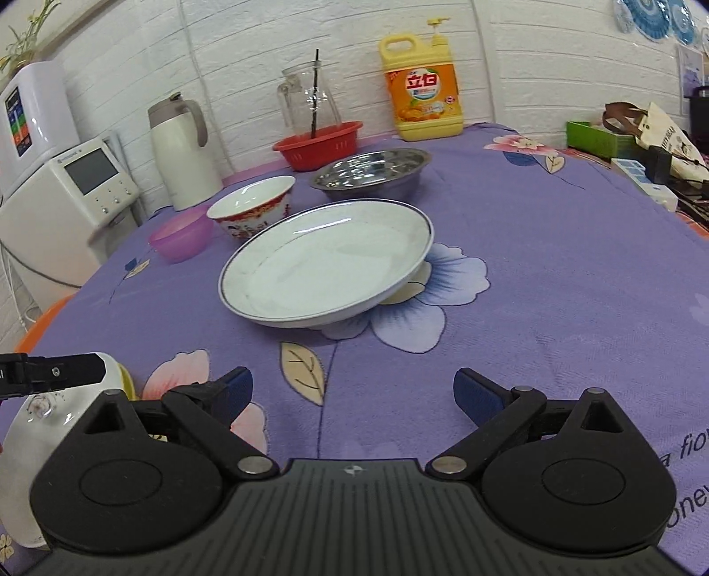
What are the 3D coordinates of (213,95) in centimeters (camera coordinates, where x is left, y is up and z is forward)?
(33.9, 46.2, 64.2)

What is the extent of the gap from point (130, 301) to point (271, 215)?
0.702ft

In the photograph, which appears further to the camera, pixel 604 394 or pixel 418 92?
pixel 418 92

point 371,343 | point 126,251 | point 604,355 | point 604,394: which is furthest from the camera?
point 126,251

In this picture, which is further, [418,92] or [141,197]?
[141,197]

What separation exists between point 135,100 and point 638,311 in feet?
3.33

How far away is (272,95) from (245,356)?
0.67 m

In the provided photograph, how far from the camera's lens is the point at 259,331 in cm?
24.1

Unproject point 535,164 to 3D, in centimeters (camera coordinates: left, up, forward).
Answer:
(-24.9, 17.0, 38.4)

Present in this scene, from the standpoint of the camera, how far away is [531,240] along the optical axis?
25.2cm

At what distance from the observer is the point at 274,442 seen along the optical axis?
6.28 inches

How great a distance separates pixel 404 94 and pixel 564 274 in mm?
536

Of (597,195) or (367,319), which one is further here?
(597,195)

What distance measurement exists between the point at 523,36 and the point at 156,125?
0.89 m

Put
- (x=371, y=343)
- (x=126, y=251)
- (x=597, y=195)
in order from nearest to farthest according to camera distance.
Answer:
(x=371, y=343)
(x=597, y=195)
(x=126, y=251)

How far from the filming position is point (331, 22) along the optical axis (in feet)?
1.85

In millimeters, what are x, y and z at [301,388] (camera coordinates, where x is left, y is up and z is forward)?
(31, -59, 187)

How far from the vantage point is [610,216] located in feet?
0.82

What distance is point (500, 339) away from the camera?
0.18 meters

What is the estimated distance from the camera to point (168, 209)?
71.5cm

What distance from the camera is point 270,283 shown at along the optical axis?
28.2 cm

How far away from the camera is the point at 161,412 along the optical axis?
7.5cm

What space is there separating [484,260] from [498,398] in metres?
0.17
